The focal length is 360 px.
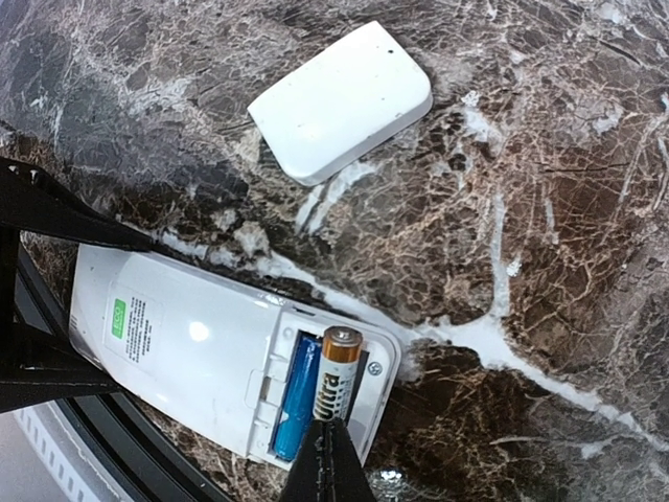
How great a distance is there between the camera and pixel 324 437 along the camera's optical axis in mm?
81

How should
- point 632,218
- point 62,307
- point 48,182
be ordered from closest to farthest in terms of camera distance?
point 632,218, point 48,182, point 62,307

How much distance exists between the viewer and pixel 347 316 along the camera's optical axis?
11.1 centimetres

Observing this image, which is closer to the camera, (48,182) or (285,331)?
(285,331)

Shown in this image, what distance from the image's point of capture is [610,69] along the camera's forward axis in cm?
8.6

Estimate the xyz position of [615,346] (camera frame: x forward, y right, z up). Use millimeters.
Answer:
(84, 91, -30)

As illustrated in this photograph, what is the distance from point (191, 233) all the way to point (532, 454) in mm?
145

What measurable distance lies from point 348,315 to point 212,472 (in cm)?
9.1

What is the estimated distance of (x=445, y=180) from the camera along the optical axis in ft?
0.341

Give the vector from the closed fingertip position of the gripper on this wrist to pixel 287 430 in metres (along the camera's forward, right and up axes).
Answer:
(0.006, -0.012, -0.003)

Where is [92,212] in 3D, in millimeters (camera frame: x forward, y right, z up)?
(127, -96, 16)

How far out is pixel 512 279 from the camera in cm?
9.6

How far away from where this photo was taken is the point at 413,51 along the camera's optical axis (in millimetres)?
108

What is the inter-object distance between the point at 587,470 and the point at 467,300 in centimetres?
7.7

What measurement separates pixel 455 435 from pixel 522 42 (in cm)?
13.4

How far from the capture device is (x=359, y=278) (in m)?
0.111

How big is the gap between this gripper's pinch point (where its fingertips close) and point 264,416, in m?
0.020

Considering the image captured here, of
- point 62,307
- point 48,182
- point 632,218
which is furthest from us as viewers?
point 62,307

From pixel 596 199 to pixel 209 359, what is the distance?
132 mm

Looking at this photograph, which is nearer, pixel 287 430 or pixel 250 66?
pixel 287 430

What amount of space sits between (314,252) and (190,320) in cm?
4.6

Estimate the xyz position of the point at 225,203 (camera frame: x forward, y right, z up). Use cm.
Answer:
(12.7, -3.6, 1.8)

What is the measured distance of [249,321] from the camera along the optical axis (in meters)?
0.103

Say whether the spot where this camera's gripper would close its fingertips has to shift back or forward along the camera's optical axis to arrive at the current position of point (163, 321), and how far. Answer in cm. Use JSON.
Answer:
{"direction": "forward", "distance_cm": 1.9}

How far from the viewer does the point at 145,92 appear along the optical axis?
146 millimetres

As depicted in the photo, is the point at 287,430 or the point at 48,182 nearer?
the point at 287,430

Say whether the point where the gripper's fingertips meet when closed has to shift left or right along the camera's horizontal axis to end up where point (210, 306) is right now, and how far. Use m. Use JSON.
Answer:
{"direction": "left", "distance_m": 0.036}
